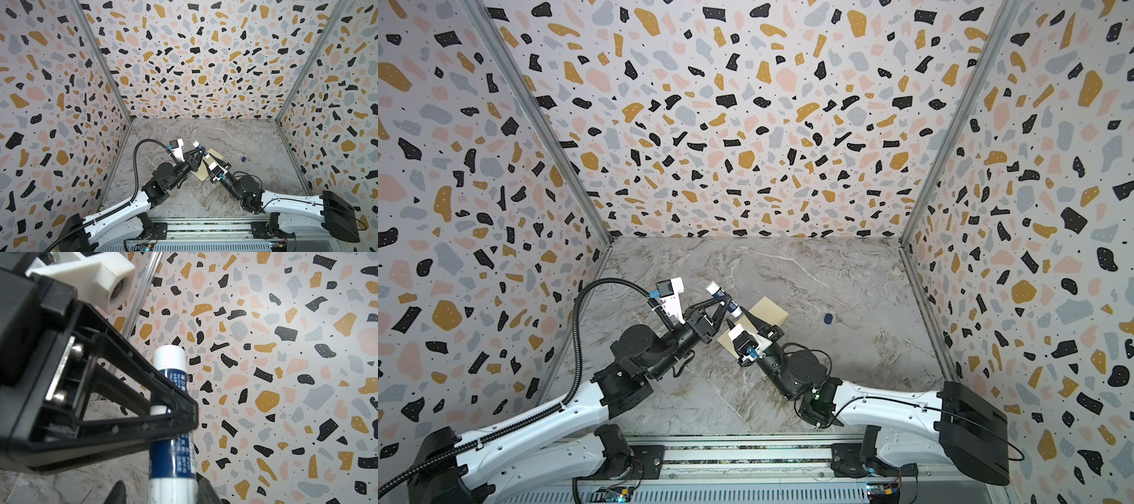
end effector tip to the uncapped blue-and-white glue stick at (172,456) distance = 1.6 centimeters
